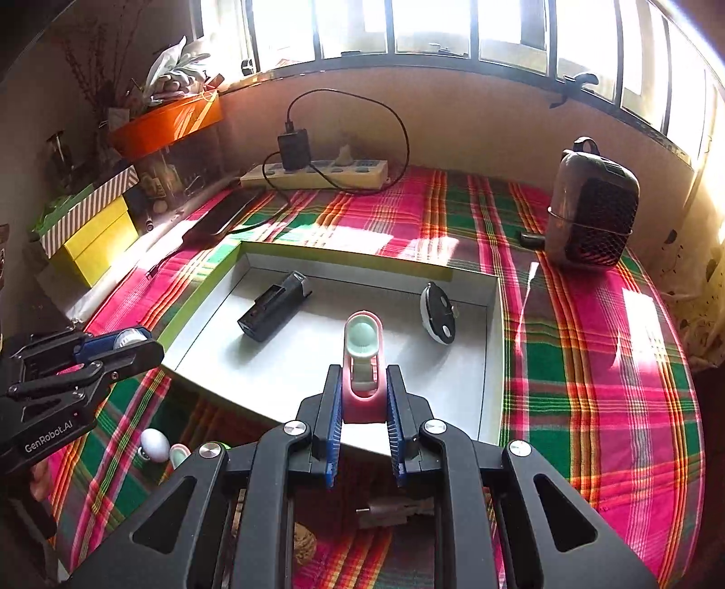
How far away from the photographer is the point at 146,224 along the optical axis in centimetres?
40.9

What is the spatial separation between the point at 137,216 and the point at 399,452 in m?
0.637

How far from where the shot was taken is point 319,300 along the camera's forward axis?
240mm

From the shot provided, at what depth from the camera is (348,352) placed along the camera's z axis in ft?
0.373

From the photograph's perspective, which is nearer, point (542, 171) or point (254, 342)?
point (254, 342)

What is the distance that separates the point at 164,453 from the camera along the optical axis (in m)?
0.139

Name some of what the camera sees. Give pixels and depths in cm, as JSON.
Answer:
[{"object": "pink clip-like gadget", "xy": [363, 362], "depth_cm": 11.2}, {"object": "small heater", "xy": [589, 217], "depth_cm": 19.9}, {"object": "open shallow box", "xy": [208, 292], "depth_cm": 22.7}]

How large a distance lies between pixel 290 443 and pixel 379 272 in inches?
7.00

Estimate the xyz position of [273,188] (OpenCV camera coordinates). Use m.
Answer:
(-0.147, -0.196, 0.429)

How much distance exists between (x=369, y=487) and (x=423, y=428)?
9.3 centimetres

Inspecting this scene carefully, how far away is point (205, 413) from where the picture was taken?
172 millimetres

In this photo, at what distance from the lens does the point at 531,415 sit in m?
0.156

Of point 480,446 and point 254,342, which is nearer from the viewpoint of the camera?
point 480,446

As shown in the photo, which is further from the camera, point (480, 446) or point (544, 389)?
point (544, 389)

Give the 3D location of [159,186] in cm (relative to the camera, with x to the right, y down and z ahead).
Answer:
(-41.2, -24.1, 42.6)

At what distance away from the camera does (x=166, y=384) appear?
0.189m

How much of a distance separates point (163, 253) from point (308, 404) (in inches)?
14.81

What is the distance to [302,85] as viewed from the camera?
401mm
